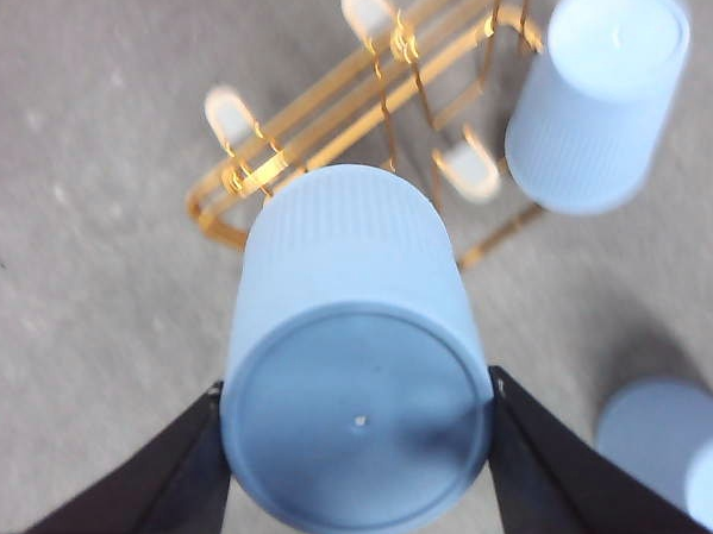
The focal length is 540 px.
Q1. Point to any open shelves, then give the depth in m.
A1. No open shelves in view.

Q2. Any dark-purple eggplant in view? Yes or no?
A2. No.

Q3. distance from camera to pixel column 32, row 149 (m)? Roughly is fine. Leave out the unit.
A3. 0.46

